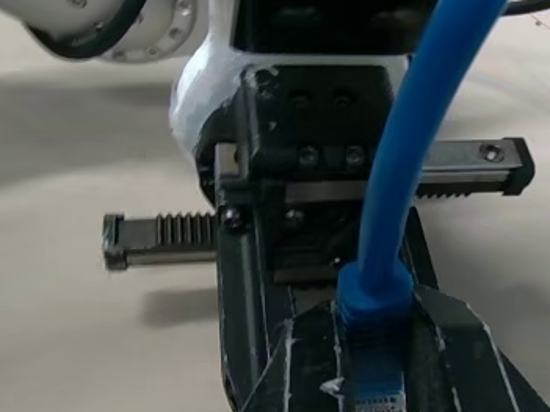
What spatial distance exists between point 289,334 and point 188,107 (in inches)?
3.24

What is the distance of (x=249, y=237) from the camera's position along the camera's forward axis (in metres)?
0.131

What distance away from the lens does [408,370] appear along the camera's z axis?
3.39 inches

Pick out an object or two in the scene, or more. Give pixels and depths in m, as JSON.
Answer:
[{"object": "plug", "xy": [372, 342], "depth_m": 0.086}]

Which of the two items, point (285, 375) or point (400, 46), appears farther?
point (400, 46)

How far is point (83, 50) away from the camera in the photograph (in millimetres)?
202

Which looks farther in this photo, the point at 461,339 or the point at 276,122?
the point at 276,122

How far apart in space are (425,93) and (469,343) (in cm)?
3.1

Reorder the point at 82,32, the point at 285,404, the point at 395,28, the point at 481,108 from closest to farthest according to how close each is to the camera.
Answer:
the point at 285,404 → the point at 395,28 → the point at 82,32 → the point at 481,108

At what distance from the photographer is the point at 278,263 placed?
128 millimetres

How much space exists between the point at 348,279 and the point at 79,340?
100 mm

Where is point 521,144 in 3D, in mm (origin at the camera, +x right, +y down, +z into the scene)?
(58, -14, 144)

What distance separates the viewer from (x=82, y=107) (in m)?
0.239

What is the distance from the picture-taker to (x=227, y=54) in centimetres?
13.4

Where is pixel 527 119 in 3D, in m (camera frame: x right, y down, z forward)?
(0.104, -0.035, 0.250)

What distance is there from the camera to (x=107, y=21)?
0.649 feet

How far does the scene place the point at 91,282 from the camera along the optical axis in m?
0.175

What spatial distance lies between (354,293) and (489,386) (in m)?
0.023
